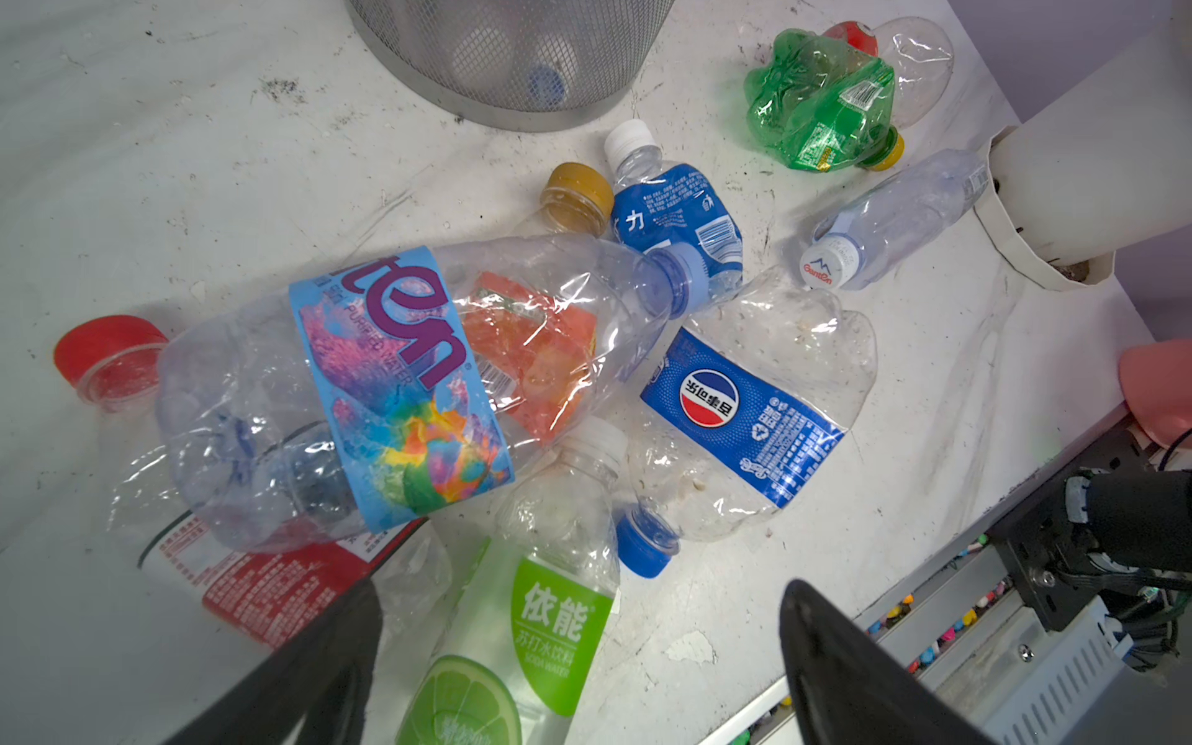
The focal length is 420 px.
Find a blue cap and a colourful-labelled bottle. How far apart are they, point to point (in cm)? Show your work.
Blue cap: at (647, 541), depth ≈ 20.3 cm
Colourful-labelled bottle: at (503, 684), depth ≈ 15.0 cm
Offset across the image ≈ 6.5 cm
Depth offset = 20.3 − 15.0 = 5.3 cm
Total distance = √(offset across the image² + depth offset²) = √(6.5² + 5.3²) = 8.4 cm
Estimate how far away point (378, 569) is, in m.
0.15
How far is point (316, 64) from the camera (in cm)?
25.4
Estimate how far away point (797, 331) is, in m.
0.17
